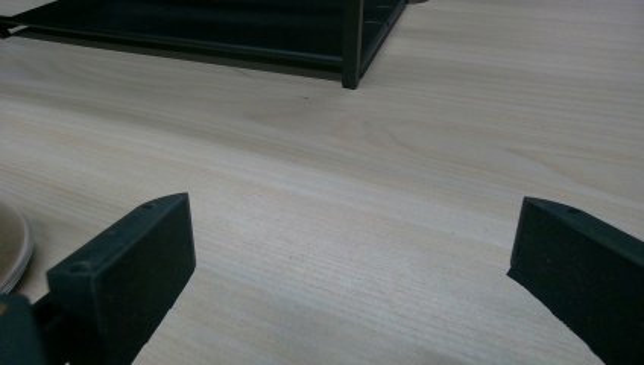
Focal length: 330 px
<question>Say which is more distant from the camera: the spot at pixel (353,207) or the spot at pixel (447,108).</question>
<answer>spot at pixel (447,108)</answer>
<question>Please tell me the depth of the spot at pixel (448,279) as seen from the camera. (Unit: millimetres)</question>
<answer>177</answer>
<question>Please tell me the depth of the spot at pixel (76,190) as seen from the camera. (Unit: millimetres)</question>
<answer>238</answer>
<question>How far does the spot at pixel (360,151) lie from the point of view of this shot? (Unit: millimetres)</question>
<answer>258</answer>
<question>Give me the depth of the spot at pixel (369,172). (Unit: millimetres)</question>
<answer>240</answer>
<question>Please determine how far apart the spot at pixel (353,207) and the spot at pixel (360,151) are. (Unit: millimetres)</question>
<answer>59</answer>
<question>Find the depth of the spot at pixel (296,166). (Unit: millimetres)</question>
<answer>248</answer>
